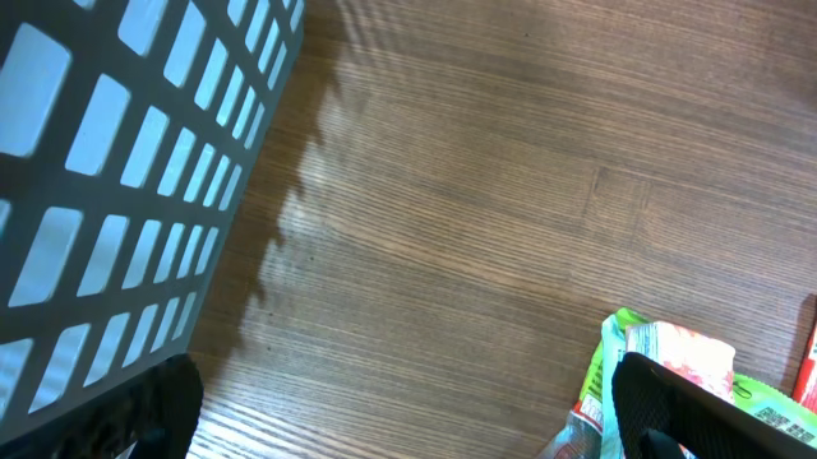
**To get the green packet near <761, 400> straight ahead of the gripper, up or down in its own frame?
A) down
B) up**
A

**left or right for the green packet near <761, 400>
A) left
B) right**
B

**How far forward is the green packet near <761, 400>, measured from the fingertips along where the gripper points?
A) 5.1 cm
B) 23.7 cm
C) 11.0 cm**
C

